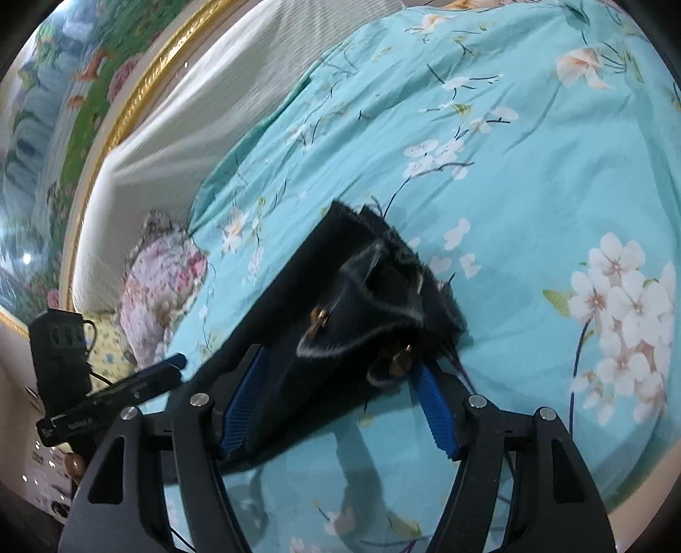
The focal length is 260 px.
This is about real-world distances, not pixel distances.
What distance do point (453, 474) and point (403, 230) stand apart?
13.7 centimetres

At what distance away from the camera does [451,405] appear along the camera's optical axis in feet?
0.240

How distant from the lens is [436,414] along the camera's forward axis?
7.9 centimetres

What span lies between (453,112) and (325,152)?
172mm

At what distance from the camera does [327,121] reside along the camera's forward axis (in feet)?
1.047

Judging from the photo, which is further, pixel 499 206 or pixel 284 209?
pixel 284 209

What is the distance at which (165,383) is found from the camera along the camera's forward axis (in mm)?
226

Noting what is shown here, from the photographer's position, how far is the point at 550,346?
7.3 cm

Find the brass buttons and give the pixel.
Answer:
(319, 319)

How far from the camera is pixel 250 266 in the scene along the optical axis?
0.369 m

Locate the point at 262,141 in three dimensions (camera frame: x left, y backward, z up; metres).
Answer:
(0.177, -0.523, 0.323)

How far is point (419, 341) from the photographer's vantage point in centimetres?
10.3

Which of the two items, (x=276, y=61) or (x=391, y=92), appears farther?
(x=276, y=61)

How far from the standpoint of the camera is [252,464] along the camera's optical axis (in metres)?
0.168

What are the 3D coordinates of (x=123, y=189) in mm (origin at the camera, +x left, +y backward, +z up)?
(552, -465, 234)

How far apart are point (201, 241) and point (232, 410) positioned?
0.582m

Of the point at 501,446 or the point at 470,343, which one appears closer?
the point at 501,446

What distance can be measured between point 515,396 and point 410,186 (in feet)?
0.474
